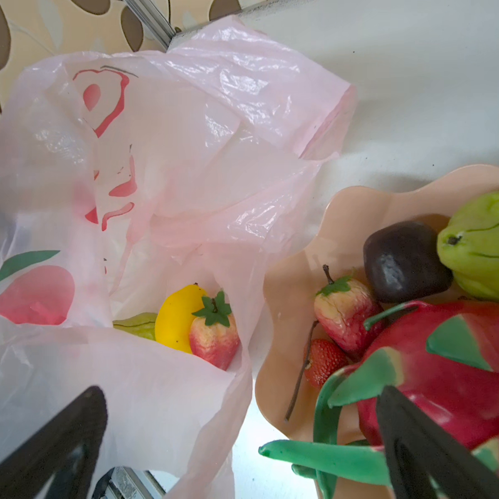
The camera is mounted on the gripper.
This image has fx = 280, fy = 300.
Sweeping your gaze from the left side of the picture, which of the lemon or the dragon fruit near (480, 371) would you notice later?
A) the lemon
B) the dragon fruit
B

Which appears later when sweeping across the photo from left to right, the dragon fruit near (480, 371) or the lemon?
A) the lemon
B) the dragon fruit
B

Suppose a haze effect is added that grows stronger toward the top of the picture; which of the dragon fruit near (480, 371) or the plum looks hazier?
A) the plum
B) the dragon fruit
A

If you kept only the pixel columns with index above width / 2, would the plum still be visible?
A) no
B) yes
B

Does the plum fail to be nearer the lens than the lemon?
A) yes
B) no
B

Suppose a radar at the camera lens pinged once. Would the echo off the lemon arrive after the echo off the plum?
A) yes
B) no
A

